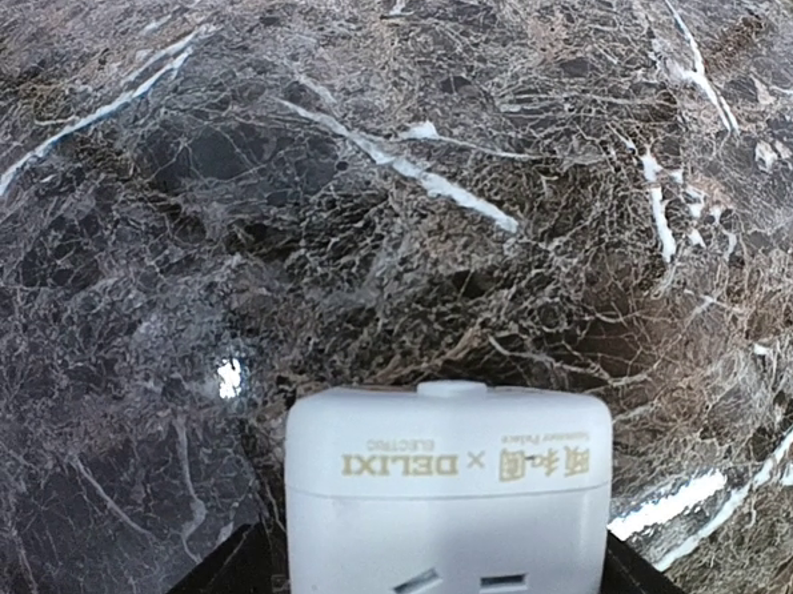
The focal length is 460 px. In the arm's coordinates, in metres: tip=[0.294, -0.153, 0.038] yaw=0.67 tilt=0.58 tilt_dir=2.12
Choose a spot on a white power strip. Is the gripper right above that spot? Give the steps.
White power strip: pixel (448, 504)
Going straight down, the gripper lands at: (426, 551)
Offset right in the picture ~ 0.002 m
Offset up in the picture ~ 0.017 m
Picture right, in the arm's axes = (cos(yaw), sin(yaw)) = (cos(0.67), sin(0.67)) = (0.784, 0.621)
Picture up, in the arm's axes = (-sin(yaw), cos(yaw)) = (-0.621, 0.784)
Move = offset right * picture right + offset up * picture up = 0.002 * (0.784, 0.621) + 0.017 * (-0.621, 0.784) = (-0.009, 0.015) m
New position = tip + move = (0.294, -0.153) + (-0.009, 0.015) = (0.285, -0.138) m
Distance to move = sqrt((-0.009)**2 + 0.015**2) = 0.017 m
Lined up (within 0.02 m)? 0.017 < 0.02, so yes
